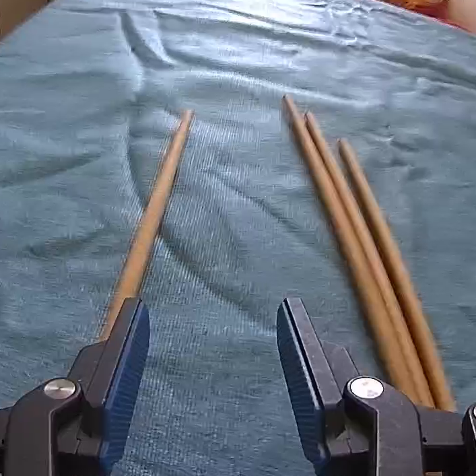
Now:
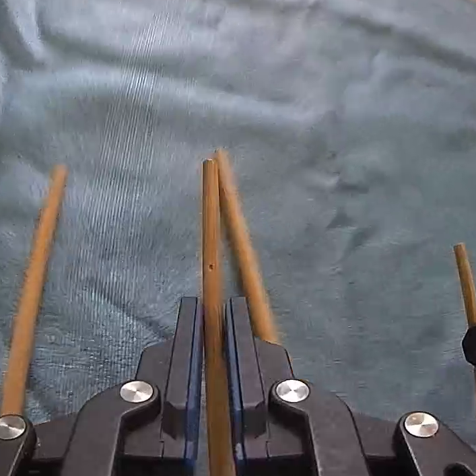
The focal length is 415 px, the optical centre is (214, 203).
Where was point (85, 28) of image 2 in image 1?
[198, 50]
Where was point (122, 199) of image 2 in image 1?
[234, 133]
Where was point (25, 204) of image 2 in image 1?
[163, 129]
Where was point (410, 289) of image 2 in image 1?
[462, 212]
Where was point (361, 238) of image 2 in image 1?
[415, 174]
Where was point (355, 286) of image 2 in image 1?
[414, 202]
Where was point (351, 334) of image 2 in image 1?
[417, 231]
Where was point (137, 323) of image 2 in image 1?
[246, 199]
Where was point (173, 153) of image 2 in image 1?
[268, 115]
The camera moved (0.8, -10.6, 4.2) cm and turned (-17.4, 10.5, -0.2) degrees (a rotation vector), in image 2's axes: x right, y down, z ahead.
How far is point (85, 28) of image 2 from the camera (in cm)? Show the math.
In image 1: (198, 50)
Lens distortion: too large to triangulate
Depth by eye ≈ 20.5 cm
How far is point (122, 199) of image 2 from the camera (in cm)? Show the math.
In image 1: (234, 133)
Lens distortion: small
Corrected for the turn = (234, 133) rotated by (17.4, -10.5, 0.2) degrees = (156, -10)
Disparity in y = -10 - 199 = -209 px
Pixels from centre = -10 - 203 = -213 px
Depth = (focal length × move down - pixels from centre × move ahead) / disparity = (415 × (-10.6) - (-213) × 4.2) / (-209) = (-4399 - (-894.6)) / (-209) = -3504.4 / (-209) = 16.8 cm
